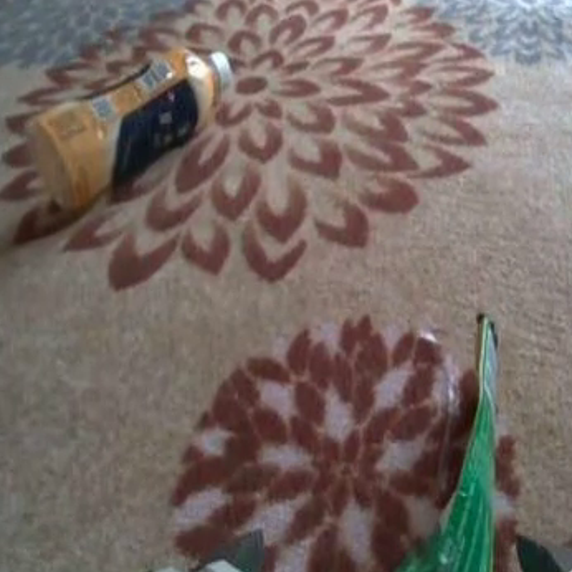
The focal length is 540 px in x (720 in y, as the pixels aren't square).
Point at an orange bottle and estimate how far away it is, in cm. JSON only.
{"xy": [95, 141], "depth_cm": 48.4}
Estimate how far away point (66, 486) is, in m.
0.34
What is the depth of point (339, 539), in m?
0.31
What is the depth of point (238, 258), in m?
0.46
